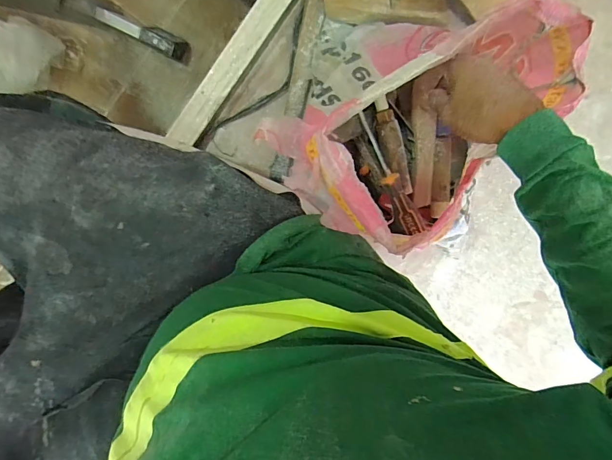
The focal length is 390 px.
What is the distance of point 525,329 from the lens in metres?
0.662

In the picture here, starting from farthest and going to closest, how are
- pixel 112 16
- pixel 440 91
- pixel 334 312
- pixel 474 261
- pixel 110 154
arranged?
pixel 112 16 > pixel 474 261 > pixel 440 91 > pixel 110 154 > pixel 334 312

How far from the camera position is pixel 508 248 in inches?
25.14

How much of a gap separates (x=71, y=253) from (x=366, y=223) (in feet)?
0.969

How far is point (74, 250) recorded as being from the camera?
393 millimetres

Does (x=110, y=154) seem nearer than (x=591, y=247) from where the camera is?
No

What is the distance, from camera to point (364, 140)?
522 millimetres

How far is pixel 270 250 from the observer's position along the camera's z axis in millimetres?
406

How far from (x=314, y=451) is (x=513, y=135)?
1.030ft

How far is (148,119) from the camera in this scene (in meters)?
0.897

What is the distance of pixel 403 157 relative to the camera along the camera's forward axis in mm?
522

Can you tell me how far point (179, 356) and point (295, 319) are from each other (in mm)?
95

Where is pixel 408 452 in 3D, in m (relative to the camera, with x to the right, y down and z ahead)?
(0.046, 0.099, 0.174)

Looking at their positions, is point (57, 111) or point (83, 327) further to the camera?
point (57, 111)

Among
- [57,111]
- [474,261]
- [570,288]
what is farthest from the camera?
[474,261]

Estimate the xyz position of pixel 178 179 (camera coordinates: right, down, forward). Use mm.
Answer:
(-132, -52, 402)

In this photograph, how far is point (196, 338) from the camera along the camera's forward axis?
0.319 m

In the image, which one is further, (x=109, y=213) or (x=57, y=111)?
(x=57, y=111)

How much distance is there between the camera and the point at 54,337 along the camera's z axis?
417 mm

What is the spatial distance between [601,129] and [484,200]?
0.223 meters

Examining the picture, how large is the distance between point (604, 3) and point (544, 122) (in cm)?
42.1

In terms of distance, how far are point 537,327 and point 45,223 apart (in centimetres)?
73.0

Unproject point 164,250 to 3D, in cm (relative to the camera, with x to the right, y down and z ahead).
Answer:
(-14.6, 2.0, 40.2)
